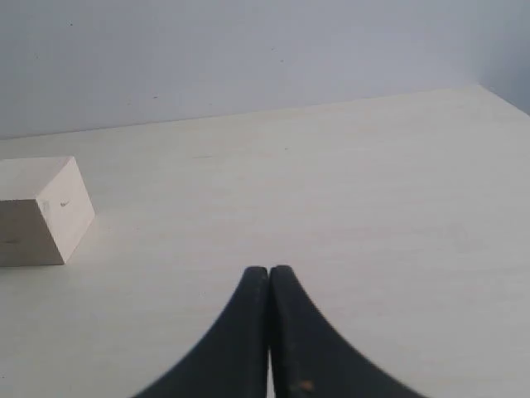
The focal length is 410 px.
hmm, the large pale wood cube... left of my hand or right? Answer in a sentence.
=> In the photo, the large pale wood cube is found to the left of the gripper.
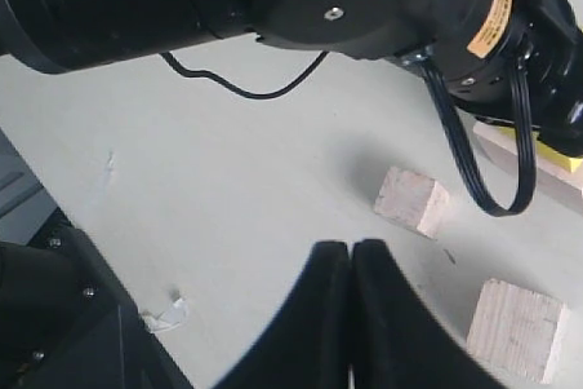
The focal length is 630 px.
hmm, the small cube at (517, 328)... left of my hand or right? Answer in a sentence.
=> In the photo, the small cube at (517, 328) is found to the right of the gripper.
